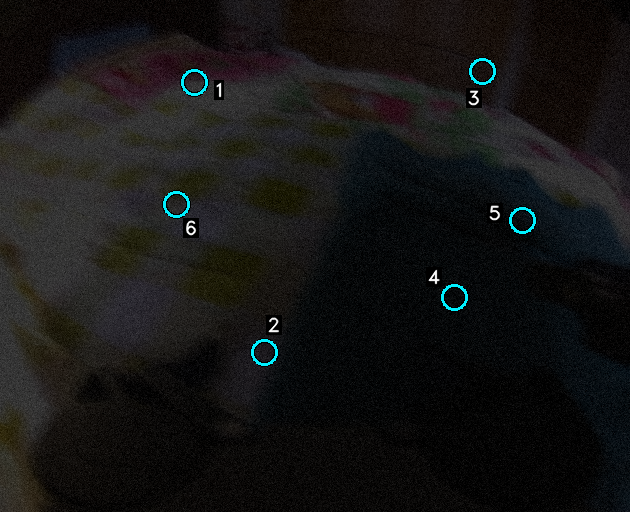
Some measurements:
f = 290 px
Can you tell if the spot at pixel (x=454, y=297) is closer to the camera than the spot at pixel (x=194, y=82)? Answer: Yes
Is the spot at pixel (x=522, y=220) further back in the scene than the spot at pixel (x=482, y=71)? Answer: No
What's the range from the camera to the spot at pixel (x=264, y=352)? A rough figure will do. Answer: Approx. 16 cm
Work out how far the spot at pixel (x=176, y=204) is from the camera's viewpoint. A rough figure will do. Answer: Approx. 27 cm
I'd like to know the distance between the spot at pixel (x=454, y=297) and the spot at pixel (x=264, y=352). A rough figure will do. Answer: Approx. 14 cm
